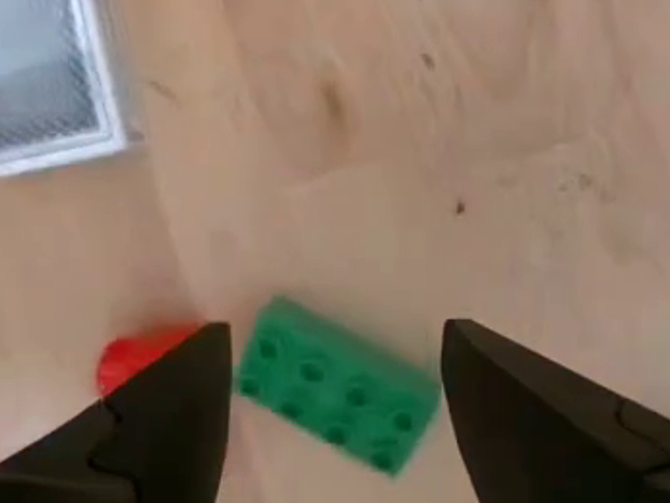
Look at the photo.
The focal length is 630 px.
Set the gripper width for the green block at x=341, y=393: how wide is it?
[A] 5.8 centimetres
[B] 3.7 centimetres
=> B
what length is the green block at x=341, y=393
[A] 6.3 centimetres
[B] 3.9 centimetres
=> A
In three-dimensional space, how far apart are the green block at x=341, y=393 and the card at x=20, y=51?
[A] 3.9 centimetres
[B] 7.9 centimetres
[C] 2.0 centimetres
[D] 15.8 centimetres
=> D
